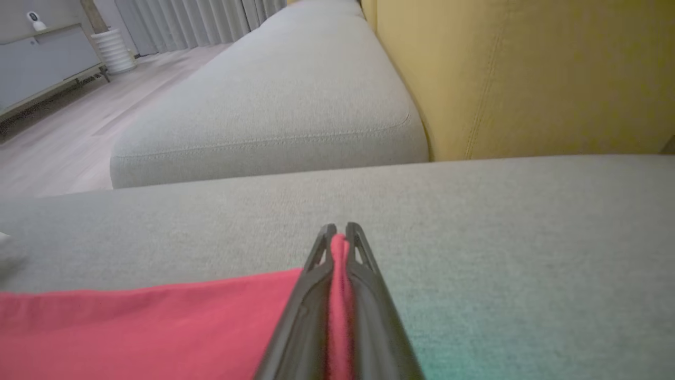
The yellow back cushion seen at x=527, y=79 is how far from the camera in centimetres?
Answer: approx. 27 centimeters
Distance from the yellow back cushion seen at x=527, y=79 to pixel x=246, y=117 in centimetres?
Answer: approx. 38 centimeters
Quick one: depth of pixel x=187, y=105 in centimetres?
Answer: approx. 46 centimeters
